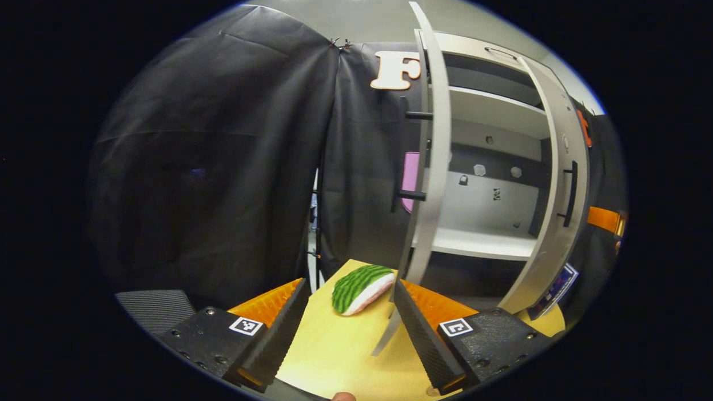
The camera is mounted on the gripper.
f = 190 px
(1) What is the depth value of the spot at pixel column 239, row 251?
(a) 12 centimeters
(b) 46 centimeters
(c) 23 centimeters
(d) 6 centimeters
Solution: b
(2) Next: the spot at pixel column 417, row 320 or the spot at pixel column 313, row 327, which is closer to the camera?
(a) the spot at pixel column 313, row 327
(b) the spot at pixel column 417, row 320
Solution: b
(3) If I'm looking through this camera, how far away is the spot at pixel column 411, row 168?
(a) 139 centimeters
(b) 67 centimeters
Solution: b
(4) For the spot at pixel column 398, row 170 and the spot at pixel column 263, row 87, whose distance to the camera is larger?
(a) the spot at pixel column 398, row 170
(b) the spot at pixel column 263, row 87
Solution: a
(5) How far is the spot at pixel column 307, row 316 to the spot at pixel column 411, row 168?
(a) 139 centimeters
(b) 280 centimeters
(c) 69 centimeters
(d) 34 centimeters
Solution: c
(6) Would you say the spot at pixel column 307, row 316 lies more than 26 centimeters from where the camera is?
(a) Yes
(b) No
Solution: a
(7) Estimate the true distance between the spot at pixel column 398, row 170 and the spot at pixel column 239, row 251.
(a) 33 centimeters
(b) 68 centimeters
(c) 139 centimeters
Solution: b
